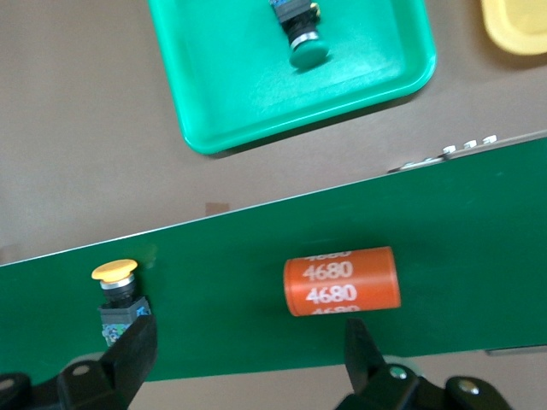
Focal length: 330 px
> width of the orange cylinder?
approx. 4.1 cm
> The yellow-capped button at column 111, row 272 and the orange cylinder at column 352, row 281: distance?
approx. 21.7 cm
> Which object, the orange cylinder or the yellow tray at column 515, row 23, has more distance to the camera?
the yellow tray
> The length of the orange cylinder is what?
approx. 7.6 cm
